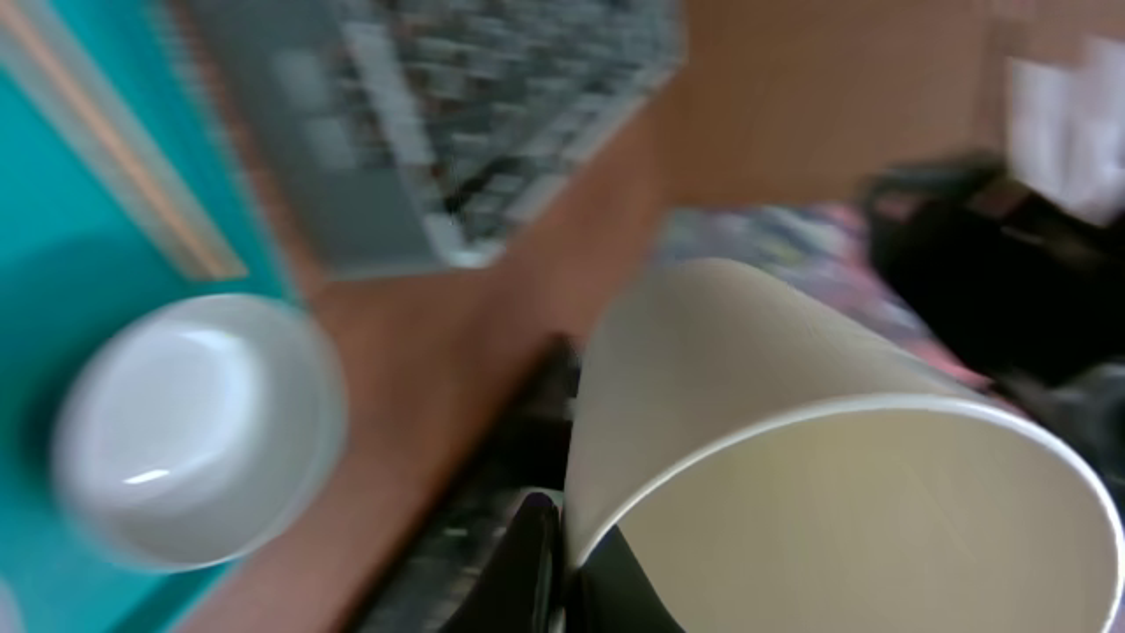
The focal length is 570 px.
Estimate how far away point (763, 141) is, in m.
0.810
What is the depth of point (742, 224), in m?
0.890
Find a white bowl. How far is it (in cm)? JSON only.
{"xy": [201, 436], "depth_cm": 28.3}
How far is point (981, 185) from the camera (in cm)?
22.0
